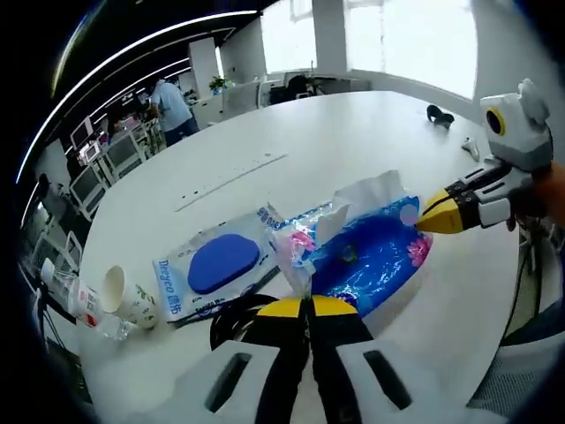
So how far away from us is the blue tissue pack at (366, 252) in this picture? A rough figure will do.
6 inches

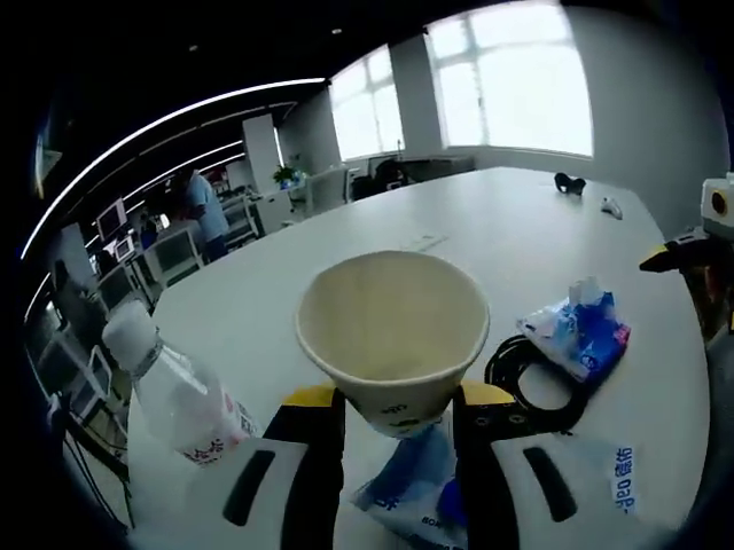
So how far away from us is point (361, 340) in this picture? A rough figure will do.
5 inches

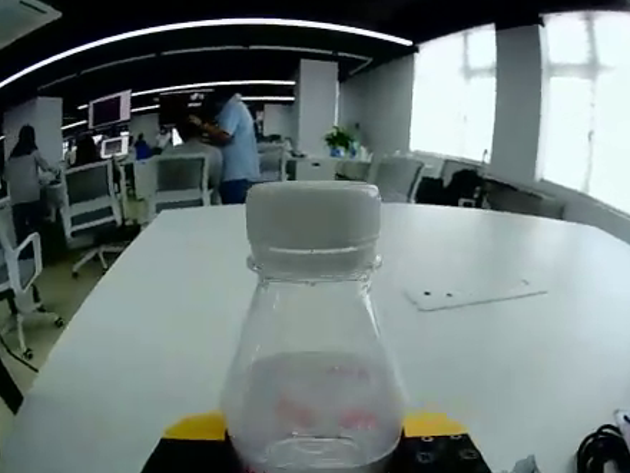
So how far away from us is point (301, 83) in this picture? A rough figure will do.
203 inches

